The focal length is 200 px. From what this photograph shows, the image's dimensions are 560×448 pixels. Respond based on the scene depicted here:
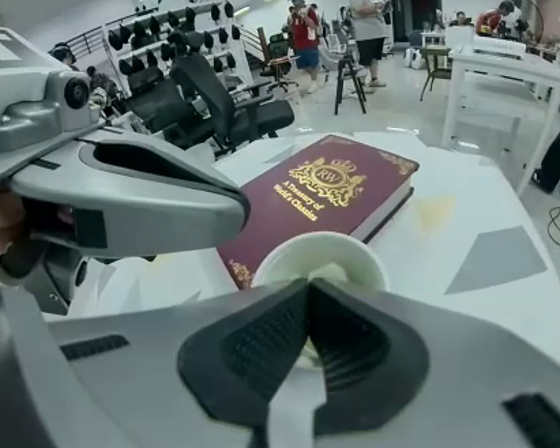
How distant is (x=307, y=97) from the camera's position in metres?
2.761

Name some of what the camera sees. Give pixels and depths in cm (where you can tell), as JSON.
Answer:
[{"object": "book", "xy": [324, 183], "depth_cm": 21.3}, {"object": "cup", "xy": [324, 256]}]

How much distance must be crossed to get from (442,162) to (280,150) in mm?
287

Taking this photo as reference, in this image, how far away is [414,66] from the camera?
2832 millimetres

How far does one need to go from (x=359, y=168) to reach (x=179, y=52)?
1.507 metres

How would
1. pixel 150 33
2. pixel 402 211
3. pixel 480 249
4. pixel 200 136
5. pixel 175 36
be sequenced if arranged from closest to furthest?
pixel 480 249 < pixel 402 211 < pixel 175 36 < pixel 200 136 < pixel 150 33

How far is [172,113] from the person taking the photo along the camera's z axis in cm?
163.8

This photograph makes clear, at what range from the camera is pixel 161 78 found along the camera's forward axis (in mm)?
1562

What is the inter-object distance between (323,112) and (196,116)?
146.0cm

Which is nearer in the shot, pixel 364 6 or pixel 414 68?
pixel 364 6

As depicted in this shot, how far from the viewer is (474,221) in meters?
0.168

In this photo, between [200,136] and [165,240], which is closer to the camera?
[165,240]

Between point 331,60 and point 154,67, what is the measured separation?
5.930 feet

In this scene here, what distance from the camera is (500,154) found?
981 mm

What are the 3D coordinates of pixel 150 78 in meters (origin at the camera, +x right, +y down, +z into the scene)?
(-1.267, -1.265, 1.475)

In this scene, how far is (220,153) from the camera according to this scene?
1.856 m

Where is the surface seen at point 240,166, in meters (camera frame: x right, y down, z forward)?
(-0.078, -0.108, 0.383)

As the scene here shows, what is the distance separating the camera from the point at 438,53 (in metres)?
1.302
